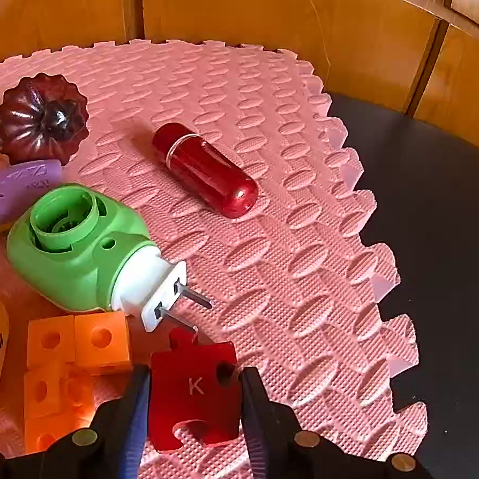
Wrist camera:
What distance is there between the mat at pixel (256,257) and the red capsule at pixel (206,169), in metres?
0.051 m
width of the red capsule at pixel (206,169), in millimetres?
26 mm
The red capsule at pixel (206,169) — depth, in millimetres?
157 mm
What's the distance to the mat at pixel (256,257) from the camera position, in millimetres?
160 mm
